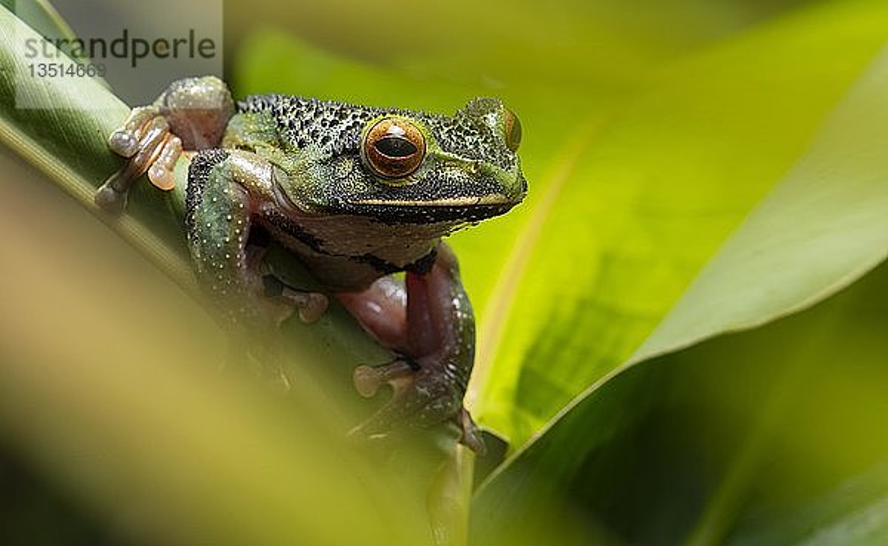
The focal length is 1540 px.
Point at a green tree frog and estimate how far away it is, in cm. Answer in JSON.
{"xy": [336, 219], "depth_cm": 21.4}
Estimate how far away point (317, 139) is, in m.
0.215
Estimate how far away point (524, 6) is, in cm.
26.0
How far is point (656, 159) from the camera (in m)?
0.236
